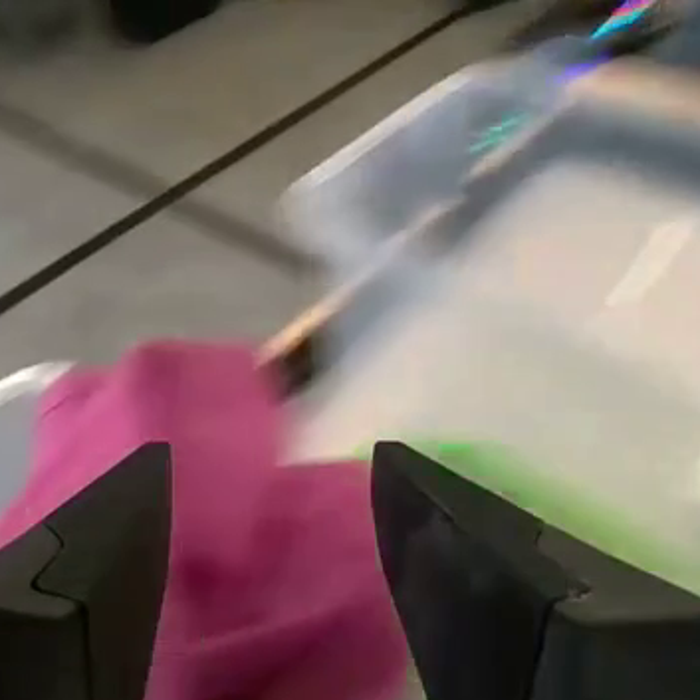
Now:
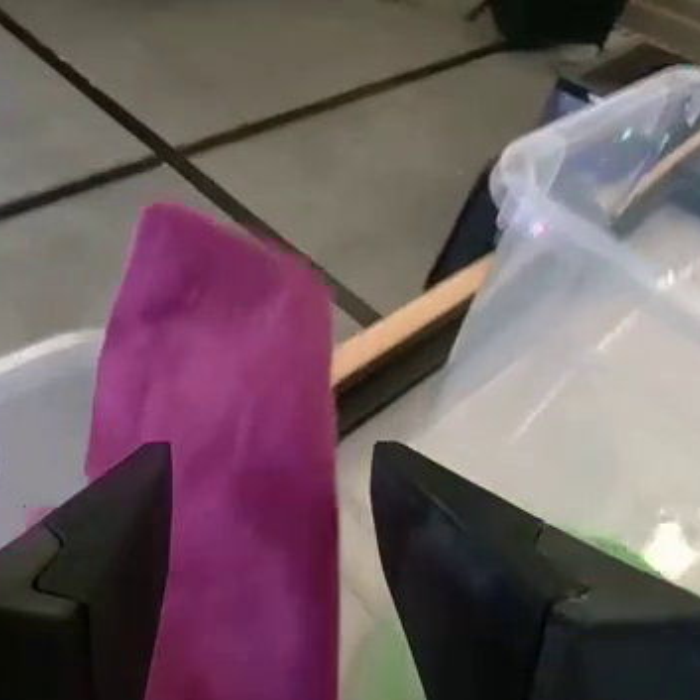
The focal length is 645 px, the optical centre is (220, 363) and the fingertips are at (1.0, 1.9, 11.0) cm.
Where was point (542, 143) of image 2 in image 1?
[319, 177]
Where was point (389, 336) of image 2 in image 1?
[286, 337]
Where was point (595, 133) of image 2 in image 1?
[384, 152]
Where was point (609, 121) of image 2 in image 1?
[389, 141]
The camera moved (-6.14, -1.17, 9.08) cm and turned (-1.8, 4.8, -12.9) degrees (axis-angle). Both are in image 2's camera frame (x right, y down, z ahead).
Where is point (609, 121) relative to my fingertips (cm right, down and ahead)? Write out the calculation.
Same point in image 1: (389, 141)
Lens distortion: small
With the camera's turn undone = (389, 141) rotated by (1.8, -4.8, 12.9) degrees = (381, 160)
Shift in x = 381 - 609 = -228 px
Pixels from centre = 381 - 220 = 161 px
Depth = (focal length * move right - pixels from centre * move ahead) / shift = (645 * (-6.14) - 161 * 9.08) / (-228) = (-3960.3 - 1461.88) / (-228) = -5422.18 / (-228) = 23.8 cm
Right of the camera ≈ 14.6 cm
Down from the camera ≈ -9.0 cm
Offset = (right, down, depth) - fingertips = (14.6, -9.0, 23.8) - (1.0, 1.9, 11.0) = (13.6, -10.9, 12.8) cm
Between the fingers? no
